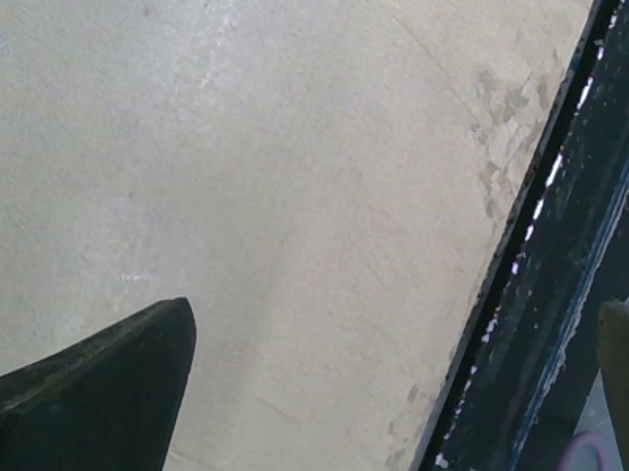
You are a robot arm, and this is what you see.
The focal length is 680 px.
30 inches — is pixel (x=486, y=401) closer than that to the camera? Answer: Yes
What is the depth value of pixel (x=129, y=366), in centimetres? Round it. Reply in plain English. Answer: The camera is separated from pixel (x=129, y=366) by 12 centimetres.
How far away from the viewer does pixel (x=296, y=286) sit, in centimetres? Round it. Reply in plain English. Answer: Measured from the camera, pixel (x=296, y=286) is 29 centimetres away.
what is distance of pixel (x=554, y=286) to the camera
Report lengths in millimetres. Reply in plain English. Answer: Pixel (x=554, y=286) has a depth from the camera of 373 millimetres.
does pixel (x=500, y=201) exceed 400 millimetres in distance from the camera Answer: No
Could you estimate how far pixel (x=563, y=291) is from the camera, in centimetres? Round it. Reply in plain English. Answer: Pixel (x=563, y=291) has a depth from the camera of 38 centimetres.
